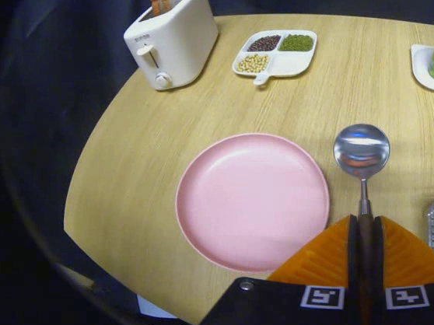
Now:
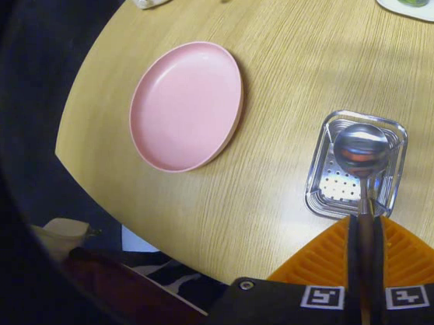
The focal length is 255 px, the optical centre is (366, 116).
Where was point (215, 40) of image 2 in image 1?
[267, 131]
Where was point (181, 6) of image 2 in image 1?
[208, 91]
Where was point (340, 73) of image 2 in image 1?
[411, 153]
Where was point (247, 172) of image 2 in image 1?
hidden
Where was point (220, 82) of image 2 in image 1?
[293, 175]
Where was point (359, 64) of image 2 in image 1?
[425, 142]
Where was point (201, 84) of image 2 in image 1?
[267, 177]
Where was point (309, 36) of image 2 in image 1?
[370, 121]
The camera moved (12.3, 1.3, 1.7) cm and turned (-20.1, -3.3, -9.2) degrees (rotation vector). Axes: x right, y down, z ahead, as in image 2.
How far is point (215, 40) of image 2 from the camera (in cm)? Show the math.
Match in image 1: (267, 131)
Lens distortion: too large to triangulate
Estimated depth ≈ 35.0 cm
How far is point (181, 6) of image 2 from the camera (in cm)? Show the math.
Match in image 1: (208, 91)
Lens distortion: too large to triangulate
Estimated depth ≈ 36.9 cm
